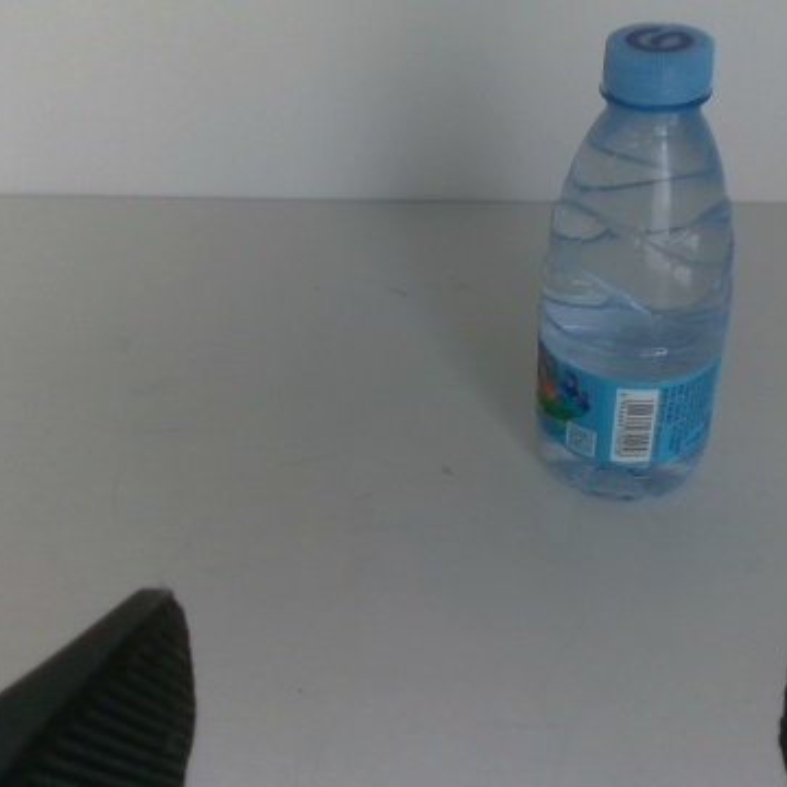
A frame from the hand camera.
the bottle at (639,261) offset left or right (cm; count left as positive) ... -5.3
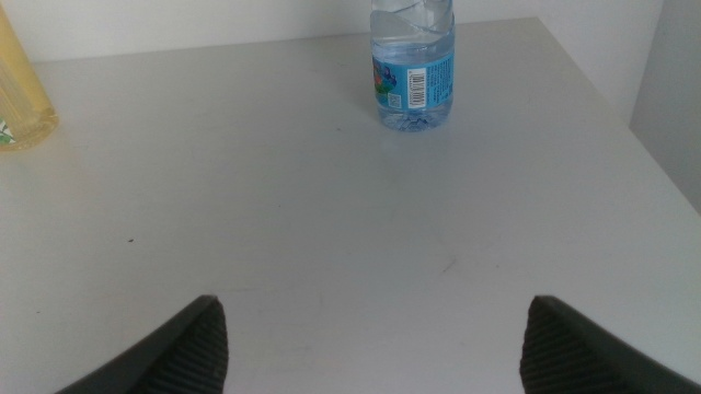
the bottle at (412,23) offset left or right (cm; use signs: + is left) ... -3.7
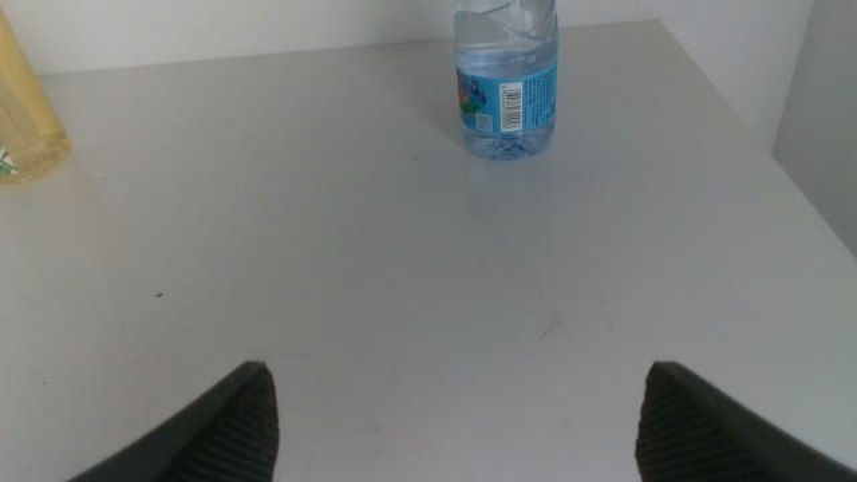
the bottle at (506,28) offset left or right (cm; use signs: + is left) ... -3.9
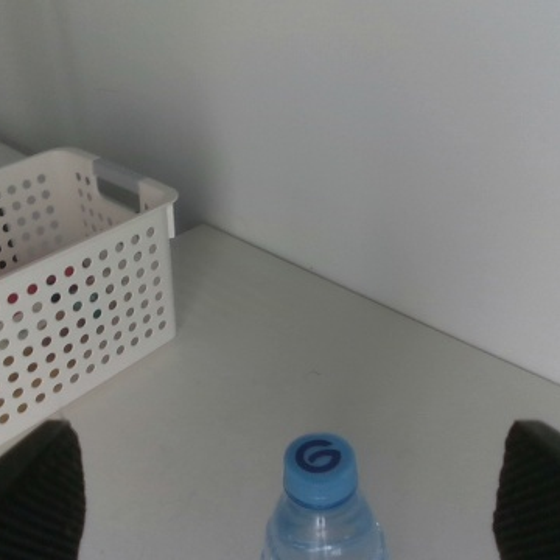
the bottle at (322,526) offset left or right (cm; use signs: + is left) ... -2.2
